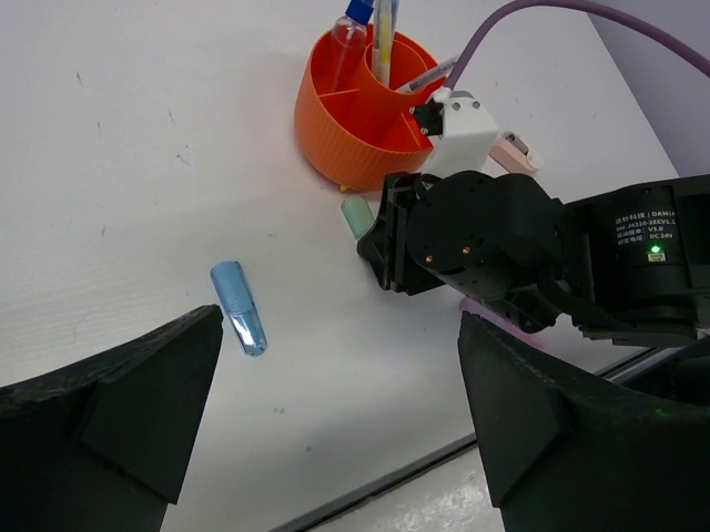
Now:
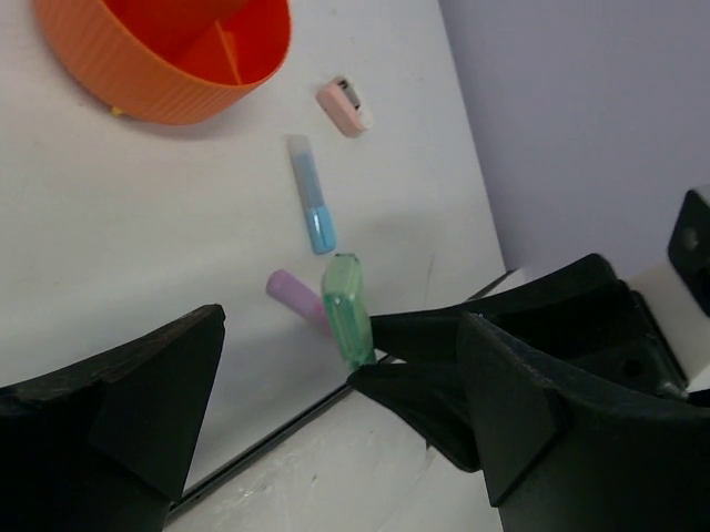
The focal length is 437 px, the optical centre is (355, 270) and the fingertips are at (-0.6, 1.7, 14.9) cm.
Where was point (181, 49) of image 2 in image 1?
[382, 136]
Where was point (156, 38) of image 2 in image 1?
[365, 134]
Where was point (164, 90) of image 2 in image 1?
[374, 166]
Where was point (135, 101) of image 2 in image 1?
[356, 178]
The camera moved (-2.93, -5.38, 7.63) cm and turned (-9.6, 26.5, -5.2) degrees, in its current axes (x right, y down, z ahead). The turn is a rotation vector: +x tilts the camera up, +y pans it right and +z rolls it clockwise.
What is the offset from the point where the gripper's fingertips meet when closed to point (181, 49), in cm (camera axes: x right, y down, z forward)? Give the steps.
Same point in image 1: (382, 136)
Lens distortion: small, but the parallax is too slight for a reliable depth
Estimated depth ≈ 29.1 cm
Right of the camera ≈ -11.7 cm
Down from the camera ≈ -14.9 cm
From the fingertips = (right, down, depth) - fingertips = (-11.7, -14.9, 29.1) - (-0.6, 1.7, 14.9) = (-11.1, -16.6, 14.2) cm
Between the fingers? no
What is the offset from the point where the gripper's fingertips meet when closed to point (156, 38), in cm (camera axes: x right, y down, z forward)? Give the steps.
Same point in image 1: (365, 134)
Lens distortion: small, but the parallax is too slight for a reliable depth
Estimated depth ≈ 28.2 cm
Right of the camera ≈ -13.0 cm
Down from the camera ≈ -15.2 cm
From the fingertips = (right, down, depth) - fingertips = (-13.0, -15.2, 28.2) - (-0.6, 1.7, 14.9) = (-12.4, -16.9, 13.3) cm
Between the fingers? no
